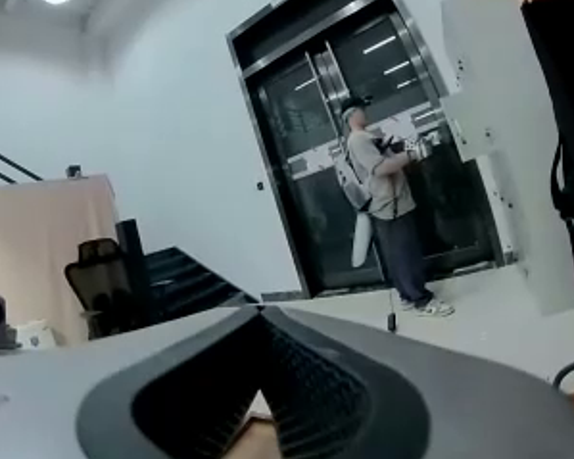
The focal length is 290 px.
Query: The spot at pixel (500,106) is how far from the camera in m?
Result: About 1.24 meters.
Query: How far is the spot at pixel (256,20) from where the picture was taken in m?
Result: Depth: 2.66 meters.
Query: From where this photo was taken, how far away is the spot at pixel (150,187) in m?
Result: Maybe 4.12 meters.
Query: Compute the depth of the spot at pixel (39,156) in camera coordinates. Measure in m.
Result: About 3.34 meters from the camera.
Query: What's farther from the viewpoint: the spot at pixel (68,39) or the spot at pixel (333,143)?
Result: The spot at pixel (68,39) is further.
Query: What's the camera's distance to the spot at pixel (300,148) in m?
Result: Maybe 3.04 meters.
Query: distance from the spot at pixel (150,187) to the spot at pixel (333,143) in m?
Result: That's roughly 2.87 meters.
